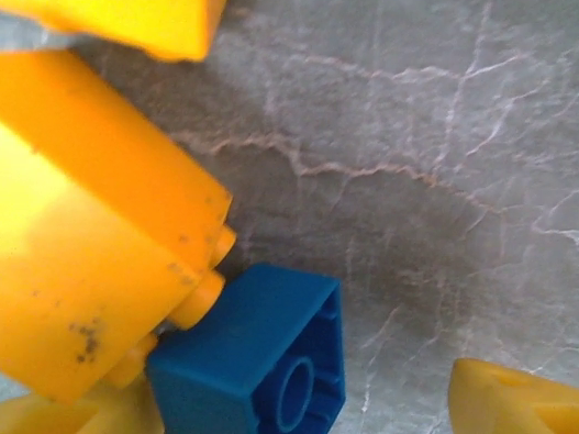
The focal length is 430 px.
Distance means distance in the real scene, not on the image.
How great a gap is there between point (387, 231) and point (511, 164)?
0.027m

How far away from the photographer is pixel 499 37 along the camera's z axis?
7.2 cm

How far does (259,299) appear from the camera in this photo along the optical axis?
76 millimetres

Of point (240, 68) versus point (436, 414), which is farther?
point (436, 414)

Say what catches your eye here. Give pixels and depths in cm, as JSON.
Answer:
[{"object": "blue brick", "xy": [249, 379], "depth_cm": 6.1}, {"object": "orange-yellow brick", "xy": [69, 243], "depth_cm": 5.4}]

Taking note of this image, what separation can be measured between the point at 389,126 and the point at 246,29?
3.0 centimetres

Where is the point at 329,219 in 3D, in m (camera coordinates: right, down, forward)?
(0.008, 0.000, 0.086)

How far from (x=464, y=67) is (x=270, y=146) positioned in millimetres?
37

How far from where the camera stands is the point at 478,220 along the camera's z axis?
85mm

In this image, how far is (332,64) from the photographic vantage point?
2.93 inches

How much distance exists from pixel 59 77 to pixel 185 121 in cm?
2.1

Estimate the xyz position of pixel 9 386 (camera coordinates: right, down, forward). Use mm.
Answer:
(-65, 40, 104)

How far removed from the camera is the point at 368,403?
0.105 m

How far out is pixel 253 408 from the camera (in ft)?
0.213

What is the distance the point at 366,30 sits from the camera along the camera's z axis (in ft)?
0.237

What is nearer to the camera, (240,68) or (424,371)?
(240,68)

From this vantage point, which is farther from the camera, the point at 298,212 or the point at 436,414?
the point at 436,414

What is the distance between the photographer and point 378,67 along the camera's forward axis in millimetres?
74
